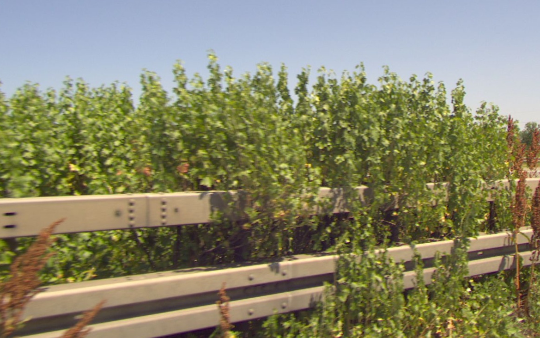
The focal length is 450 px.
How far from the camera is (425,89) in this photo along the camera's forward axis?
11.5ft

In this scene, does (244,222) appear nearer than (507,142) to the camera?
Yes

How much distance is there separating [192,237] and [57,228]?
1.12 m

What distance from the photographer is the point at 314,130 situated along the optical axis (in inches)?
132

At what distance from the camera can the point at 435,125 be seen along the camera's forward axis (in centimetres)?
341

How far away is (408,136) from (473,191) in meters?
0.81

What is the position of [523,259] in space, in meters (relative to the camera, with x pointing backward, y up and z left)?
(-3.89, -0.77, -2.24)

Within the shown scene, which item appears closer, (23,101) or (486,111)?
(23,101)

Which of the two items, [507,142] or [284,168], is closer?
[284,168]

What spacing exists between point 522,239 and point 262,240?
2.35 metres

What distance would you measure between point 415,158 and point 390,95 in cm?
52

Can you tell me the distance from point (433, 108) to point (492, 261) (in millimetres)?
1382

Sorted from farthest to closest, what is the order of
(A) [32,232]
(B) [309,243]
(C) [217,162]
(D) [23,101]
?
1. (D) [23,101]
2. (B) [309,243]
3. (C) [217,162]
4. (A) [32,232]

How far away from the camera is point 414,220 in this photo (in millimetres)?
3495

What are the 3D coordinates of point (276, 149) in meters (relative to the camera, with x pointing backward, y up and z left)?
(-2.75, 0.11, -0.04)

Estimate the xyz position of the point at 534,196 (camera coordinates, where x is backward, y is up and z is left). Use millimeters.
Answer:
(-4271, -263, -2591)

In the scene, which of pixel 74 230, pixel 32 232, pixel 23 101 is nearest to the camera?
pixel 74 230

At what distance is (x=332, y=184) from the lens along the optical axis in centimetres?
320

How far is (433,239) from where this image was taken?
3796 millimetres

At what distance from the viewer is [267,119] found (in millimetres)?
3049

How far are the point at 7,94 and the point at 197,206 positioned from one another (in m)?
2.10

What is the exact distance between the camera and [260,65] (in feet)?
10.2

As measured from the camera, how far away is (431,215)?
3418 millimetres
